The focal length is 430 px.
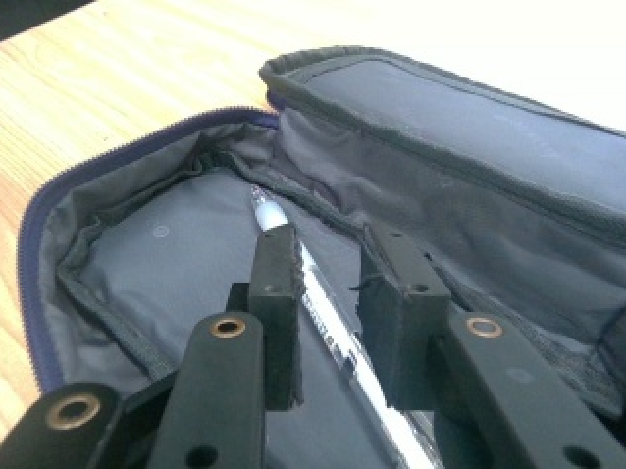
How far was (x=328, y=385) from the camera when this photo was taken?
0.444 ft

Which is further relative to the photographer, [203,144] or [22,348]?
[203,144]

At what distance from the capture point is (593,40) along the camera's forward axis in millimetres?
282

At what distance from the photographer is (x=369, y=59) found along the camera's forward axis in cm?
24.4

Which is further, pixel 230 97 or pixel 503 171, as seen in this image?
pixel 230 97

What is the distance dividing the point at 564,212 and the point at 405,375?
0.095 metres

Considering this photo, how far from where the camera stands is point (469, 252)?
16.3cm

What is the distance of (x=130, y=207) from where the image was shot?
0.596 ft

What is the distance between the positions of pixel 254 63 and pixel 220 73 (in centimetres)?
2.3

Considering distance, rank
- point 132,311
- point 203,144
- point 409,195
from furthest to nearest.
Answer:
point 203,144 > point 409,195 > point 132,311

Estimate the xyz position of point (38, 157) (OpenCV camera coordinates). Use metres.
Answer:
(-0.155, -0.043, 0.232)

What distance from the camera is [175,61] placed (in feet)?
0.953

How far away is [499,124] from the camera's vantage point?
18.8 centimetres

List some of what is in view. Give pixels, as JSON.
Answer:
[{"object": "clear pen", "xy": [320, 303]}]

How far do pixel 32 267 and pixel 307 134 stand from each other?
121 mm

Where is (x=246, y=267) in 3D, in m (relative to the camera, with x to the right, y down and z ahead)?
(-0.027, 0.013, 0.170)

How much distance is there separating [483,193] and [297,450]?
106 millimetres

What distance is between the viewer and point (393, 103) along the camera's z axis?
0.194 meters
